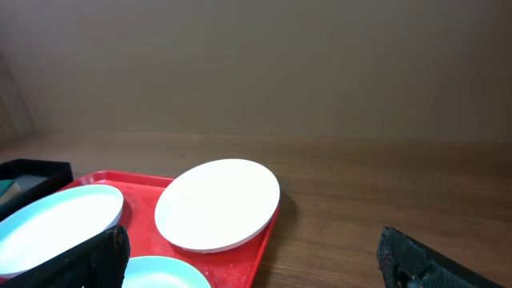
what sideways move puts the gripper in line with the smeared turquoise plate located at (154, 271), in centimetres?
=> left: 11.4
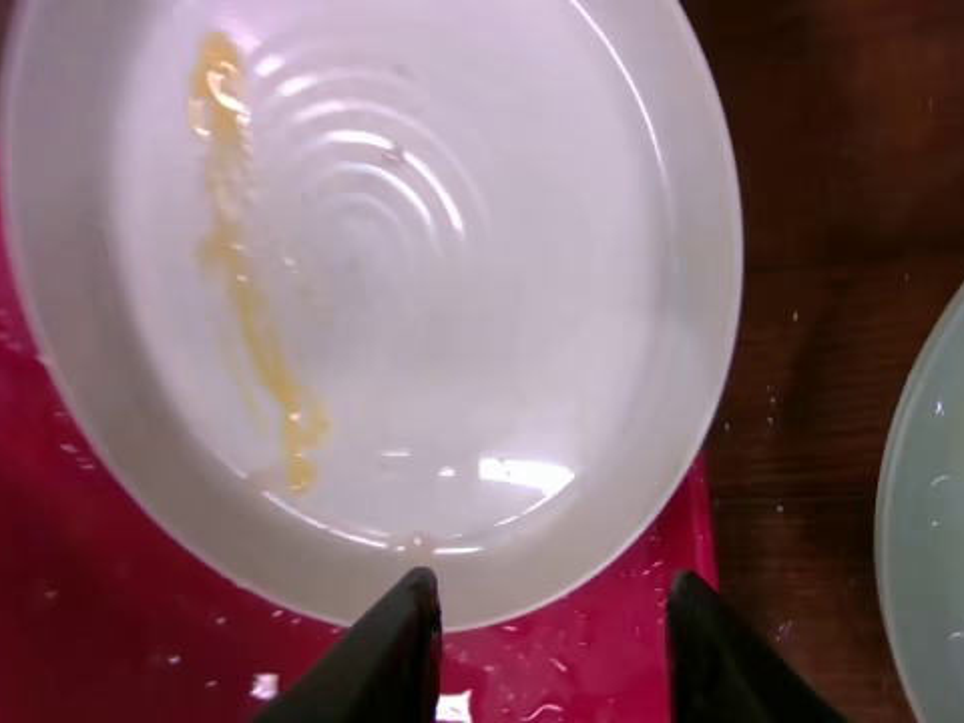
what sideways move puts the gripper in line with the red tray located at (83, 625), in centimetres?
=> left: 15.7
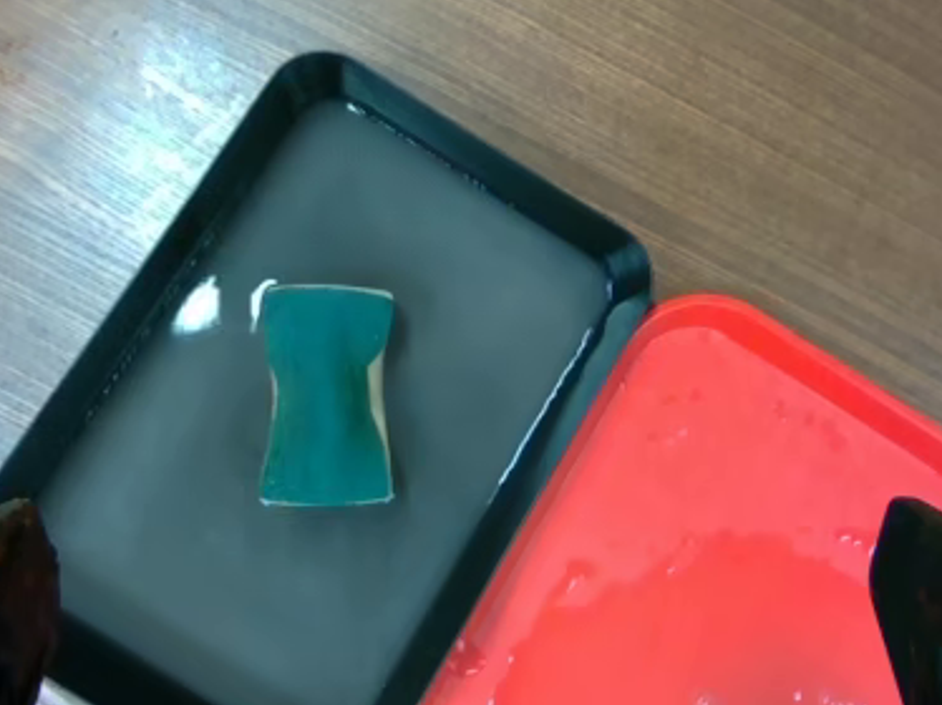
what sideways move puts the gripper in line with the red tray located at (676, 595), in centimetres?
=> right: 9.5
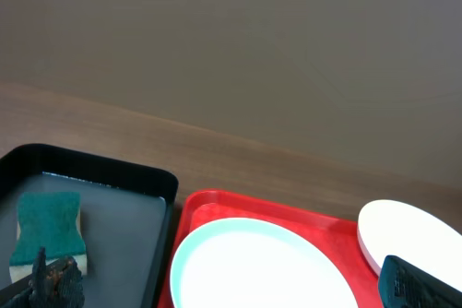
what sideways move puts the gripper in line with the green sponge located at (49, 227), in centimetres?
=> left: 16.0
